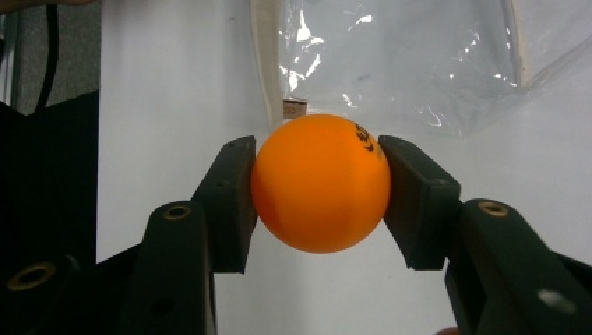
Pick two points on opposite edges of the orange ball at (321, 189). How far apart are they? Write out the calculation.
Actual span ≈ 4.1 cm
Opposite edges: (321, 115), (321, 253)
Apparent span = 253 - 115 = 138 px
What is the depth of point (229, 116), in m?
0.278
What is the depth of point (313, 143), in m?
0.084
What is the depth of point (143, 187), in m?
0.272
